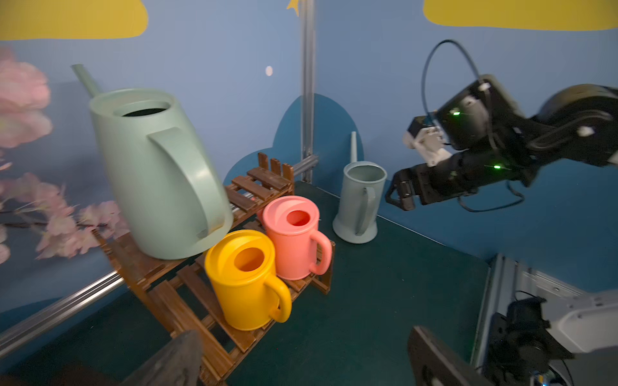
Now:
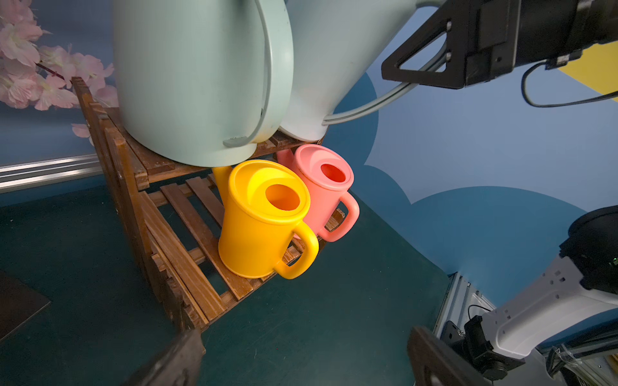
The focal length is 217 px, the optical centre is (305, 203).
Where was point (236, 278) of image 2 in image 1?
[240, 333]
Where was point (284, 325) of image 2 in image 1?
[311, 361]
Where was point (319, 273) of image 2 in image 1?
[338, 300]
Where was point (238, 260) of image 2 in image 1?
[236, 318]
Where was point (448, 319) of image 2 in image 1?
[495, 312]
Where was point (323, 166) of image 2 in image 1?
[288, 215]
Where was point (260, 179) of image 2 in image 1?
[228, 252]
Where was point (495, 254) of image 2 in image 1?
[528, 225]
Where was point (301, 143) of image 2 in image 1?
[268, 201]
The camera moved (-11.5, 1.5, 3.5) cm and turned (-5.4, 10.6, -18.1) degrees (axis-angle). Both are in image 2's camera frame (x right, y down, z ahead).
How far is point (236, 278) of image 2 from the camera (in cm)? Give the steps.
Match in image 1: (240, 333)
Lens distortion: small, but non-square pixels can throw off triangulation
Depth by eye ≈ 27.8 cm
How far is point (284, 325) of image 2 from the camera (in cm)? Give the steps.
Match in image 1: (311, 361)
Lens distortion: small, but non-square pixels can throw off triangulation
Depth by eye ≈ 40.8 cm
